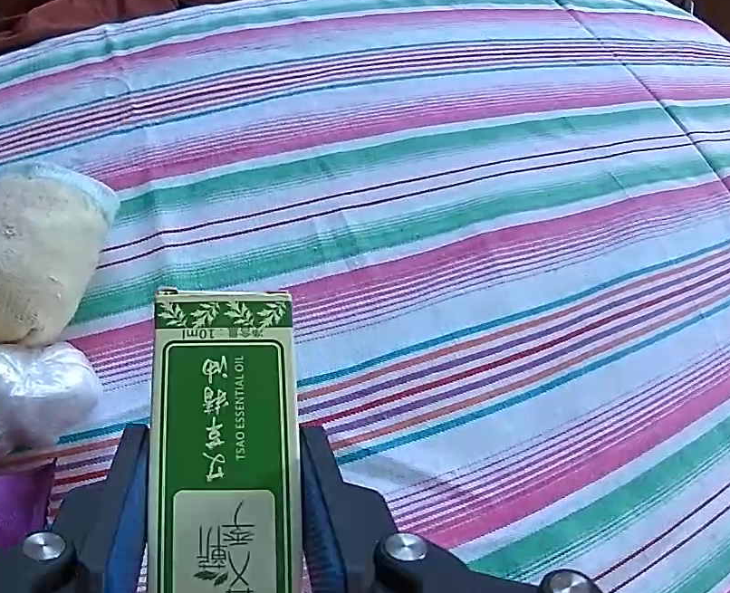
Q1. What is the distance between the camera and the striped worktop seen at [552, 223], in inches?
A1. Around 9.8 in

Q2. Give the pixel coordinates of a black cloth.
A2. I don't see a black cloth.

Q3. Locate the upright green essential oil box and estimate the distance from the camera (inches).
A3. [221, 458], 3.9 in

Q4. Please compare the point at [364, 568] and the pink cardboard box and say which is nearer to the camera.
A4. I can't answer that: there isn't a pink cardboard box in the photo.

